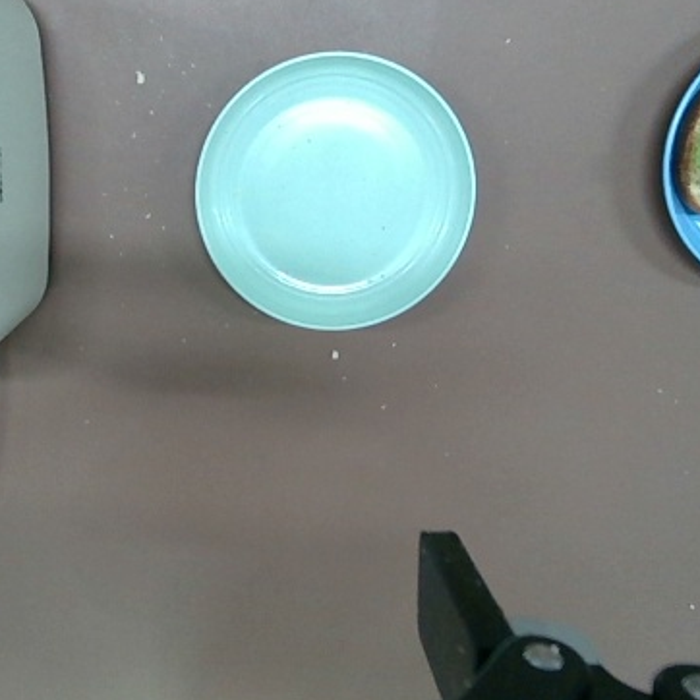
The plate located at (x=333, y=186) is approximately 199 mm in width.
